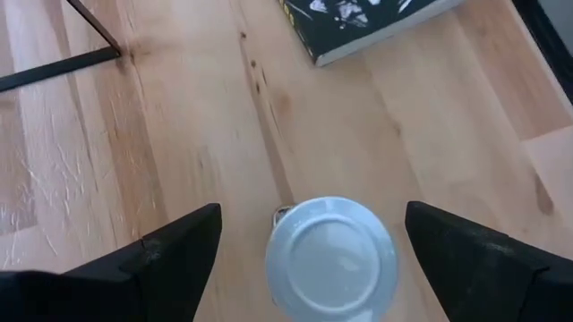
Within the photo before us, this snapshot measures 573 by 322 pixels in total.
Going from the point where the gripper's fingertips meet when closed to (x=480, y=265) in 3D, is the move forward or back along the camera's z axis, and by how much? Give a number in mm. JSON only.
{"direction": "back", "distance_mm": 37}

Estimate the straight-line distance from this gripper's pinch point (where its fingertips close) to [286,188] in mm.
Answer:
99

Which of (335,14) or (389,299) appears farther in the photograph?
(335,14)

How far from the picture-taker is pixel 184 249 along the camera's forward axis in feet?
0.249

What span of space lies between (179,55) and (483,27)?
0.251 metres

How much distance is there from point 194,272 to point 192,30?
213 millimetres

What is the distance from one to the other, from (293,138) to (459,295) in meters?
0.153

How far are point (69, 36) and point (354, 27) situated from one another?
22.7cm

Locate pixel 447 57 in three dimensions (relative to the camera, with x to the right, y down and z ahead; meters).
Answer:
(0.129, -0.086, 0.233)

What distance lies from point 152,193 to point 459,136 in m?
0.231

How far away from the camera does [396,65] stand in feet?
0.757

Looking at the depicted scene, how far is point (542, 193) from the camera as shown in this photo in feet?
0.690

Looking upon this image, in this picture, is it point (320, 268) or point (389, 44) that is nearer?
point (320, 268)

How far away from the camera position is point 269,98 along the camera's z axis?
0.730ft

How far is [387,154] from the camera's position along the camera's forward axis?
215 mm

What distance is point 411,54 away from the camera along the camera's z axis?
233 millimetres

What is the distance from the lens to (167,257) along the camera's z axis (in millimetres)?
68

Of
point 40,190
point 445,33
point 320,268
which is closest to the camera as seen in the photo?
point 320,268

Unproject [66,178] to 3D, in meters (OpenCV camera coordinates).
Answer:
(-0.160, 0.011, 0.207)

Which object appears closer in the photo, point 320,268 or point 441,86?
point 320,268

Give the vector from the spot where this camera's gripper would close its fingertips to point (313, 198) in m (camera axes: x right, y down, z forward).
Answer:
(0.008, 0.005, 0.097)

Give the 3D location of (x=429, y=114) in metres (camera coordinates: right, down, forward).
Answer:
(0.109, -0.038, 0.222)

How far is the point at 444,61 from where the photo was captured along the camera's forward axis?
0.232m

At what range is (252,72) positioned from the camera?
22.7 cm

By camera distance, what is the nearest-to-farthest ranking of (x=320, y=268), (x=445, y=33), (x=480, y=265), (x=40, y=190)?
(x=480, y=265), (x=320, y=268), (x=40, y=190), (x=445, y=33)

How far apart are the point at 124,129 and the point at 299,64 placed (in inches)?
5.58

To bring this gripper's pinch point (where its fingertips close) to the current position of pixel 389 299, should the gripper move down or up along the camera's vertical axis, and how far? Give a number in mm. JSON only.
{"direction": "down", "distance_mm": 27}
